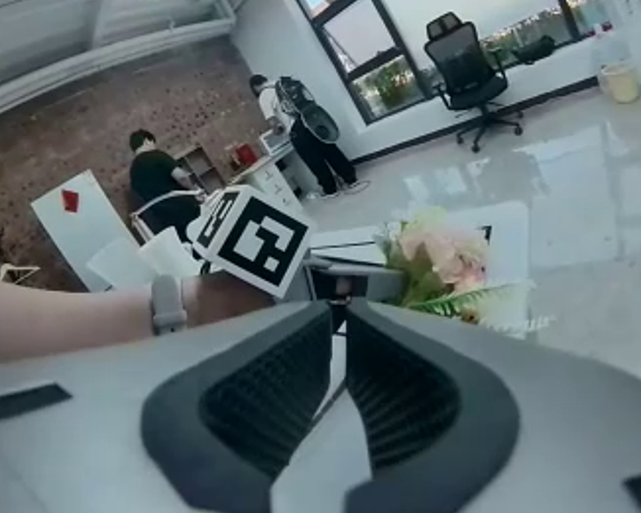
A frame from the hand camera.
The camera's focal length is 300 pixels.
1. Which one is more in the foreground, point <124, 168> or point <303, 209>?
Point <124, 168>
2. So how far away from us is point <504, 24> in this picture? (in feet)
6.3 ft
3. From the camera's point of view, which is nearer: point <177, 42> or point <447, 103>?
Point <447, 103>
